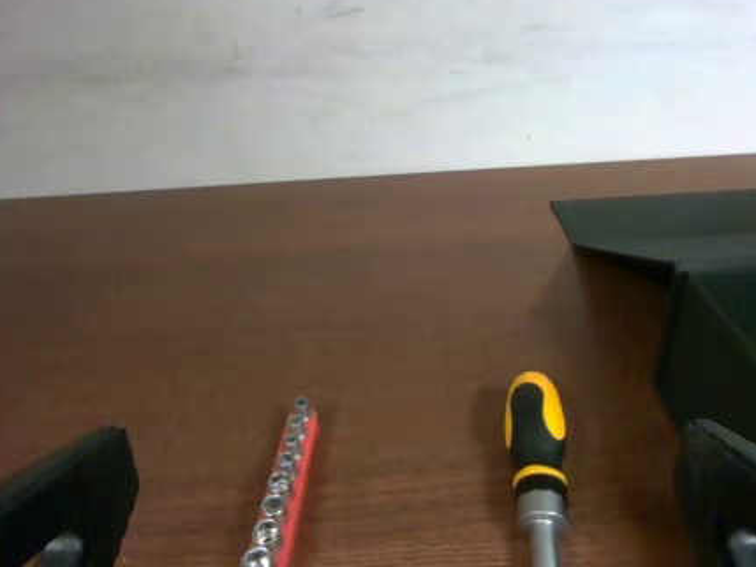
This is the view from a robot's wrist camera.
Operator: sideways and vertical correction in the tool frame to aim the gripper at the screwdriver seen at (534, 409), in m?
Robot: Move 0.064 m to the right and 0.126 m down.
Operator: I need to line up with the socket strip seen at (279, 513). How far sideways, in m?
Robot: Something like 0.057 m to the left.
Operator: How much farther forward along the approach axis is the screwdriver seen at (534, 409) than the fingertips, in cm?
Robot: That'd be 15.3 cm.
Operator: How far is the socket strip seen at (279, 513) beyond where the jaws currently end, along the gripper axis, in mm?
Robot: It's 105 mm.
